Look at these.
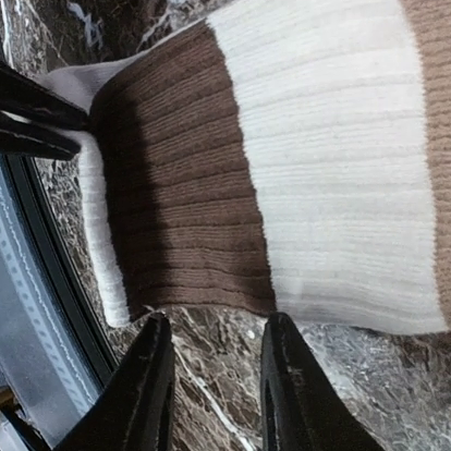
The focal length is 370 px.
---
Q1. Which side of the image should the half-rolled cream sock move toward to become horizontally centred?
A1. left

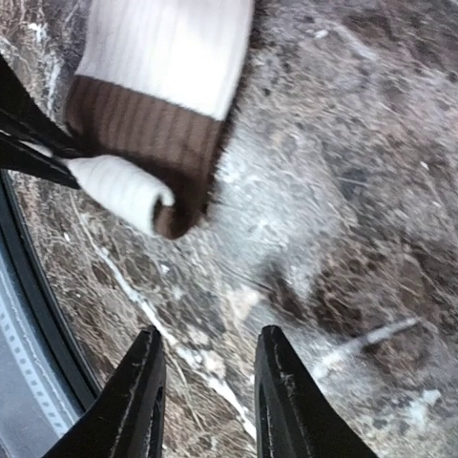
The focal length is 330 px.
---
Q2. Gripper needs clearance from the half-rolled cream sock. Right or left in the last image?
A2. right

